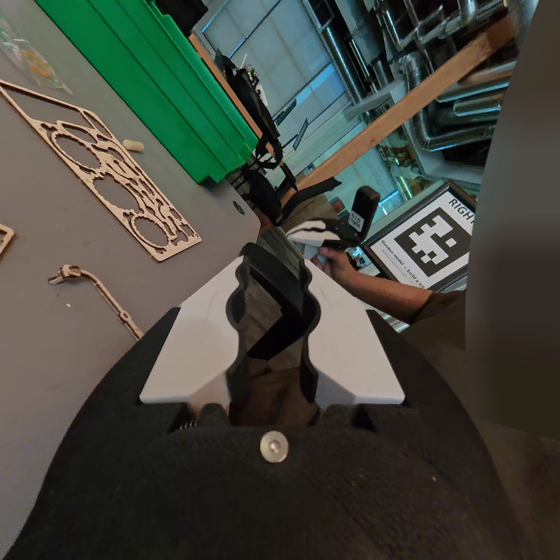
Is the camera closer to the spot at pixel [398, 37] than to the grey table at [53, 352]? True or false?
false

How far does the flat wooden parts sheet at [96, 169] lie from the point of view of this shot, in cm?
21.1

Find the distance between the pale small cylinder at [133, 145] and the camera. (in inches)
10.7

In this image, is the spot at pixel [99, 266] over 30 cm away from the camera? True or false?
false

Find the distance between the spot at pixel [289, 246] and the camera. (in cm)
434.4

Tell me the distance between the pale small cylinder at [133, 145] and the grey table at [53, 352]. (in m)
0.249

